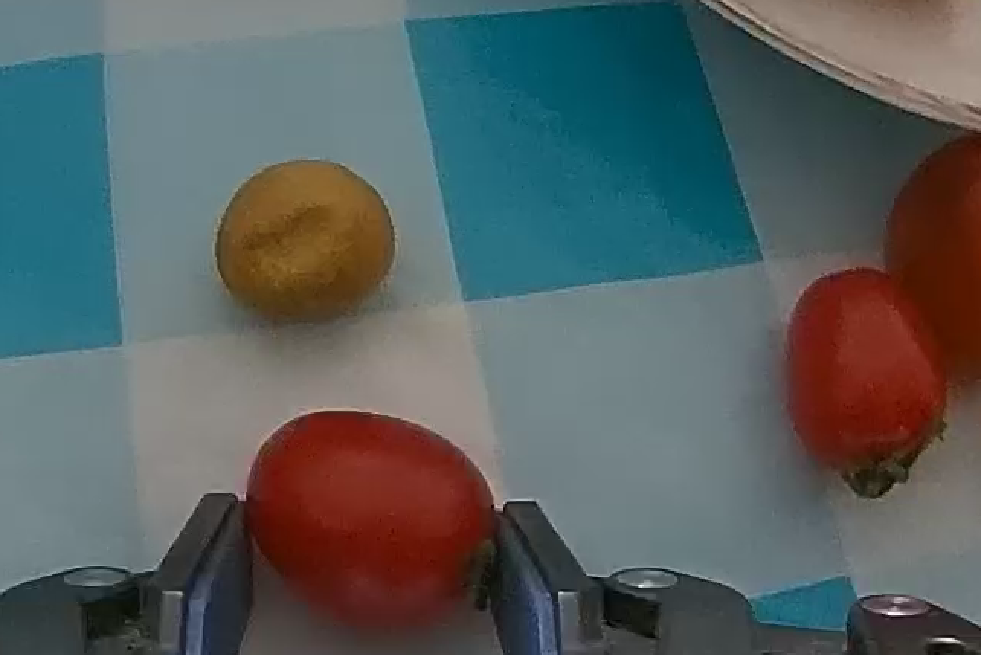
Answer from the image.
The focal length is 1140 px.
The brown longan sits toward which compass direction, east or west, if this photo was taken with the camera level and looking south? east
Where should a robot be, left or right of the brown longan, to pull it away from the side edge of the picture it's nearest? right
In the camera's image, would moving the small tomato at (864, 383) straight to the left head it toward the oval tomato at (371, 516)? yes
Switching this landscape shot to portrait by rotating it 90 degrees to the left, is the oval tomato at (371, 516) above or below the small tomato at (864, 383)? below
